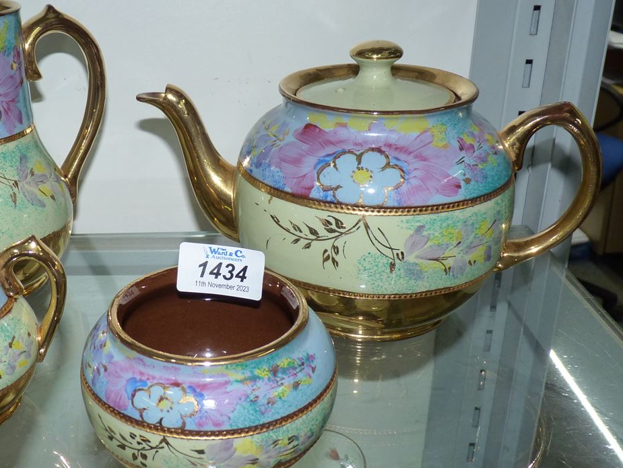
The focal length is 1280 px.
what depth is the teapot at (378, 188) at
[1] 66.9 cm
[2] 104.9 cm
[1] 66.9 cm
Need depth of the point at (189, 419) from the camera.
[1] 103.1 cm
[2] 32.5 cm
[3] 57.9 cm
[3] 57.9 cm
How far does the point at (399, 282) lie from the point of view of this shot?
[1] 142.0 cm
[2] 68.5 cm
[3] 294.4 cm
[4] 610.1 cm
[2] 68.5 cm
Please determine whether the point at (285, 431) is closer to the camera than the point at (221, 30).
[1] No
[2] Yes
[2] Yes
